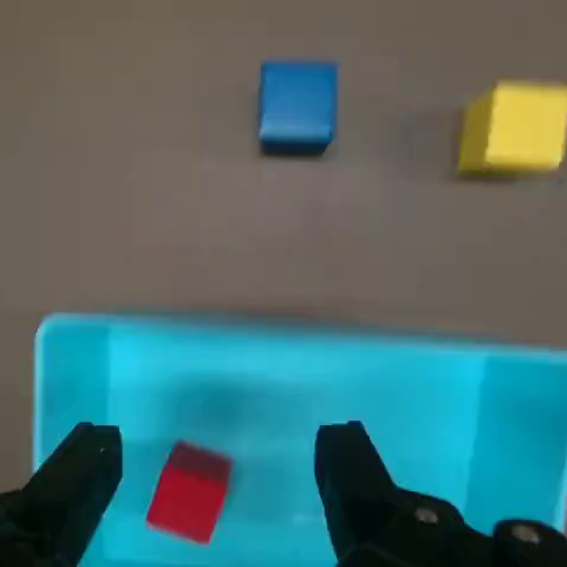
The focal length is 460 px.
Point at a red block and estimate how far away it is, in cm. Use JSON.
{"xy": [193, 484], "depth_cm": 32.4}
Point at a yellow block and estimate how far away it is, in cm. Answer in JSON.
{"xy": [515, 124], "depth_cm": 29.5}
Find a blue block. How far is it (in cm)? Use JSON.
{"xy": [298, 89], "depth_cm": 29.5}
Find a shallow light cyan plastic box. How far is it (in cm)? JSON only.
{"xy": [474, 424], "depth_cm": 36.3}
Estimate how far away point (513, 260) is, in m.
0.35
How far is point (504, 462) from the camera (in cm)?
32.6
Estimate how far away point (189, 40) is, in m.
0.34
